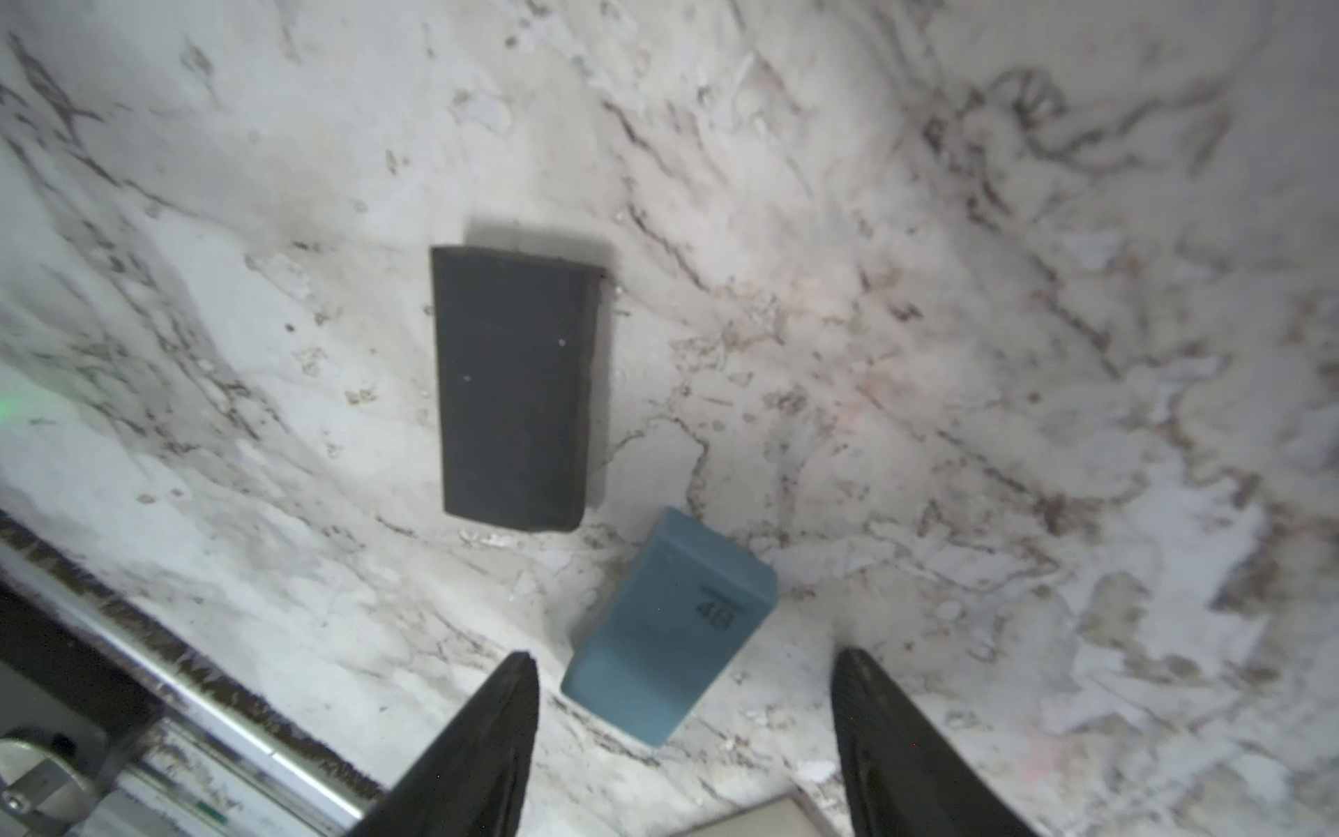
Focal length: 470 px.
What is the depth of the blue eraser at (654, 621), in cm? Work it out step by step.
Physical span ≈ 2.4 cm
Edge pixels: (614, 596), (724, 666)
Apparent span = √((724 − 614)² + (666 − 596)²) = 130 px
Depth = focal length × physical span / apparent span = 470 × 2.4 / 130 = 8.7 cm
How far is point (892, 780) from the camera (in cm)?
7.4
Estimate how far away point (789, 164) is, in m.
0.07
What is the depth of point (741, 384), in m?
0.08
